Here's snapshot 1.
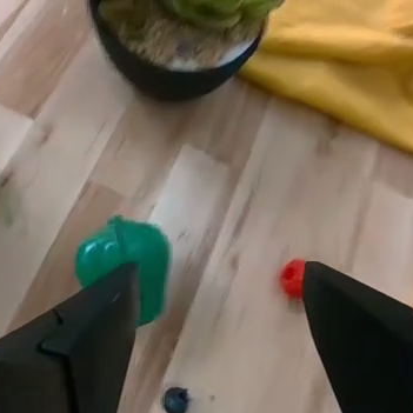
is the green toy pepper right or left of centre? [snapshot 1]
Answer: left
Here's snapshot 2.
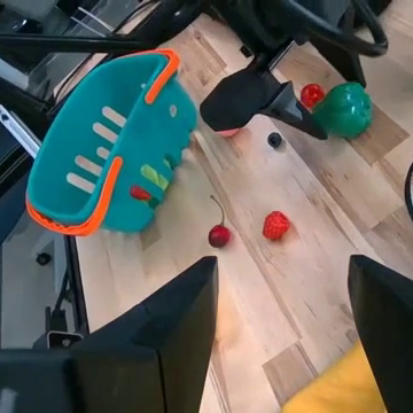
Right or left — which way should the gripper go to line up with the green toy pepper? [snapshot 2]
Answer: right
